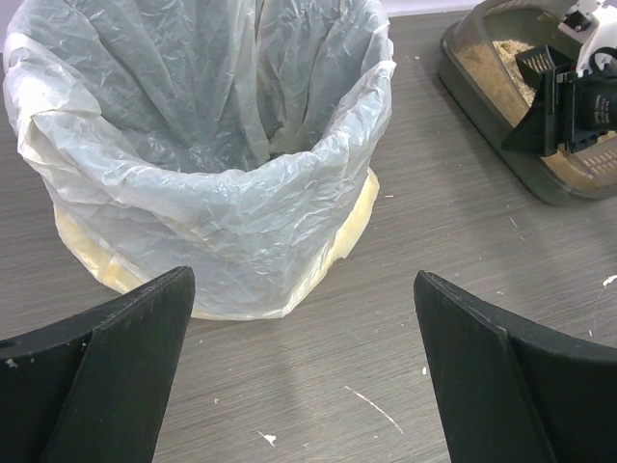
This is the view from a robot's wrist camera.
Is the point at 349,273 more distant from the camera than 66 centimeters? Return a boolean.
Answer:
False
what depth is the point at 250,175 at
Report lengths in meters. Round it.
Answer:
That's 0.20 meters.
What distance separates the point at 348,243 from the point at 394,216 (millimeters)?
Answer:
Around 165 millimeters, point to point.
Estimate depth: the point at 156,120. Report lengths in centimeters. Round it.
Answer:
I'd say 38 centimeters.
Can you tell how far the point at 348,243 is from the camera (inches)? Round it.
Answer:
Its depth is about 15 inches.
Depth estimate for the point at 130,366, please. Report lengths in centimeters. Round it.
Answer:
I'd estimate 10 centimeters.
